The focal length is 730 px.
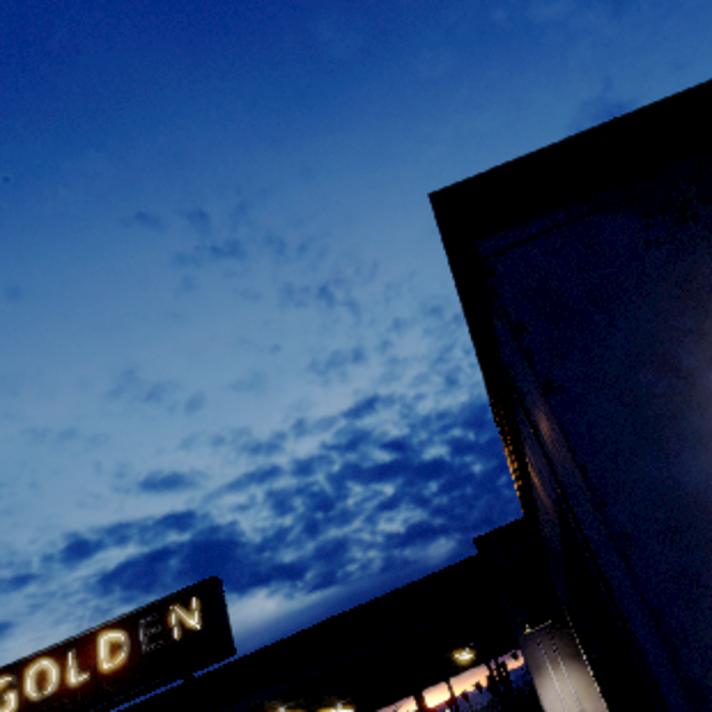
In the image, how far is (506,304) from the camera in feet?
9.41

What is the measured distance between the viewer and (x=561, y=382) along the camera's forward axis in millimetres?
2688

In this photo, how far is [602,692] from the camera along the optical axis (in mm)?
10696

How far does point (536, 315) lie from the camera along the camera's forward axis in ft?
9.24

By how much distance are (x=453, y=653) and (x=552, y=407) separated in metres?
18.8

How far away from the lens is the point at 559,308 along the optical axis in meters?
2.80

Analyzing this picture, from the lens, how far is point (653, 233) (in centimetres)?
281

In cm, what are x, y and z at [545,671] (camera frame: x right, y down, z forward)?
(320, 501, 1227)

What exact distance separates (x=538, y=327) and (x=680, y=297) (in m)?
0.56

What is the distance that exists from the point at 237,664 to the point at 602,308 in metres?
12.4

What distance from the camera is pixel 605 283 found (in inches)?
110

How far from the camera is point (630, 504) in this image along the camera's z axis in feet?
8.09

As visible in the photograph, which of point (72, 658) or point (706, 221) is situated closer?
point (706, 221)

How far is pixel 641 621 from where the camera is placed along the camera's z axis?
2.62m

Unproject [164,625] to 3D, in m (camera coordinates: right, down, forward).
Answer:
(-3.69, 5.36, 16.49)

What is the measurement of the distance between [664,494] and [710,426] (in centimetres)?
30

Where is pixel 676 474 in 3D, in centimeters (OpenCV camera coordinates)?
(112, 39, 246)

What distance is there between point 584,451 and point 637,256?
0.83m

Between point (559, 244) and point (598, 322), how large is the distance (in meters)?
0.38
